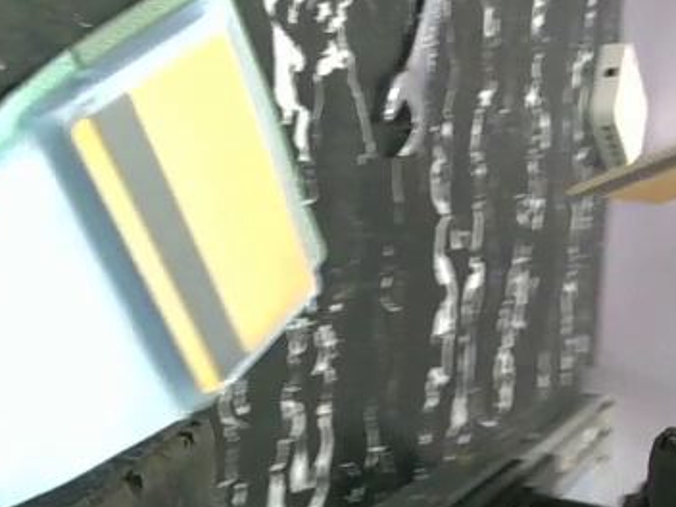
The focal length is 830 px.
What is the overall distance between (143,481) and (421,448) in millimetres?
314

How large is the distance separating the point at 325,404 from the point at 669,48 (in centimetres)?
58.0

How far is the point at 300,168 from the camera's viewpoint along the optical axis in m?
0.306

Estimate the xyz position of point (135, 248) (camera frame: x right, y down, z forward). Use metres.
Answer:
(-0.050, -0.001, 0.217)

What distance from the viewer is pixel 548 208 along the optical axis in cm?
58.5

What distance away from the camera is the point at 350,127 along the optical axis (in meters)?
0.335

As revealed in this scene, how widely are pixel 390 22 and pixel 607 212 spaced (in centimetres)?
45.8

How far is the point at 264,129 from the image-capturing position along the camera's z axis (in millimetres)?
250

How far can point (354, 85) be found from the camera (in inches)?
13.20

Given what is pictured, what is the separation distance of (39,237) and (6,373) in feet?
0.100

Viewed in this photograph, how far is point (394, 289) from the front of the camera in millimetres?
377

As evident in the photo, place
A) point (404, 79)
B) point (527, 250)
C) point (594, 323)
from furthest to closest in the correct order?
1. point (594, 323)
2. point (527, 250)
3. point (404, 79)

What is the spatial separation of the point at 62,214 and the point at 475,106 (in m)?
0.291

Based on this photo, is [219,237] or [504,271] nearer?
[219,237]

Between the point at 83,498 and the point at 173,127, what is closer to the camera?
the point at 83,498

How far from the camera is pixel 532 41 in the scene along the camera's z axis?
0.526 metres

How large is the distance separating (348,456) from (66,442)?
0.169 metres

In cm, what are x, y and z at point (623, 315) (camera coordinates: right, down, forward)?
(27.7, 6.0, 77.8)

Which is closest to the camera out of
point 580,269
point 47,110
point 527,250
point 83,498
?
point 83,498

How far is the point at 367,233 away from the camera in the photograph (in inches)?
13.83

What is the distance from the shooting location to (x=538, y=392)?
0.595m

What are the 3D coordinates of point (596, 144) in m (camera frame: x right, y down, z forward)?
(0.220, -0.092, 0.694)
